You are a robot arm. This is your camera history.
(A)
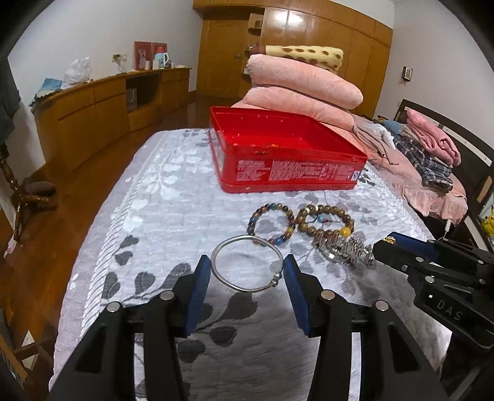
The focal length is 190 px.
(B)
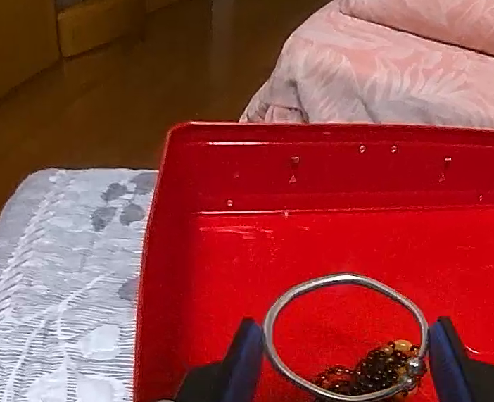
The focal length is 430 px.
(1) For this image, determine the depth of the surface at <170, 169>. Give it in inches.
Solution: 8.6 in
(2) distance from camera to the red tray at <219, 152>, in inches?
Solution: 9.8 in
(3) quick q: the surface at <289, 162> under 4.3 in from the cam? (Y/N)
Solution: N
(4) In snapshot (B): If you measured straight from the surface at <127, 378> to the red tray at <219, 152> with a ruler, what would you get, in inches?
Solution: 5.2 in
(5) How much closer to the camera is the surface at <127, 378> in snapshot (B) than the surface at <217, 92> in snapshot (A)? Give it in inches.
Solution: 122.3 in
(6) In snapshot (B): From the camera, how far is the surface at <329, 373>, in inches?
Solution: 7.3 in
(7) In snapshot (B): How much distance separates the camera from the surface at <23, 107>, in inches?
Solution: 53.8 in
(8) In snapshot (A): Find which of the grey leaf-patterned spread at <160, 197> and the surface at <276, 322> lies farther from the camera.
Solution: The grey leaf-patterned spread at <160, 197>
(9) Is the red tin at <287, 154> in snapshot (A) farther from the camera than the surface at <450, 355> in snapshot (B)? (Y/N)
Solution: Y
